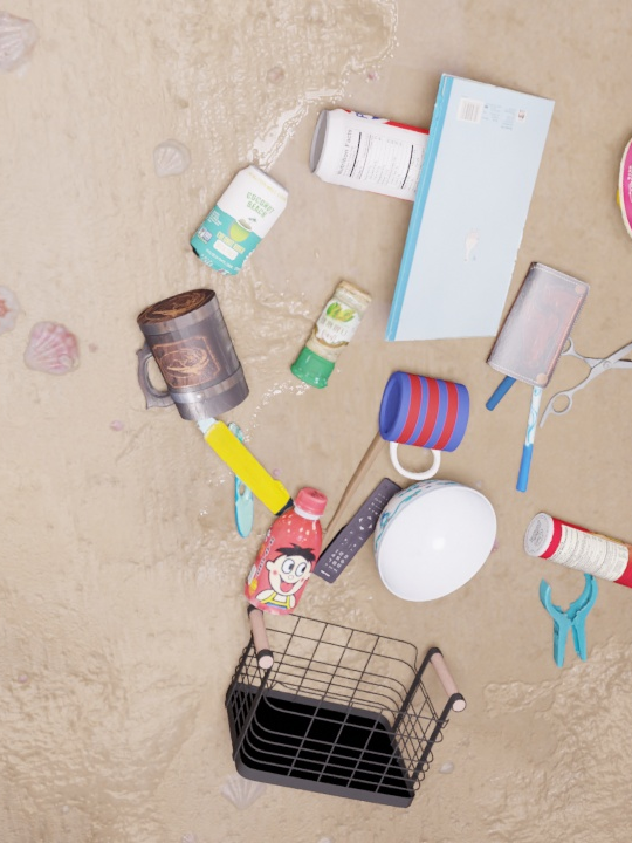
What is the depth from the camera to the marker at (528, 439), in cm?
122.2
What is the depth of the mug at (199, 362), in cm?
106.6
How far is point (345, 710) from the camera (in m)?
1.129
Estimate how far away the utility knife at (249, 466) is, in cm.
112.9
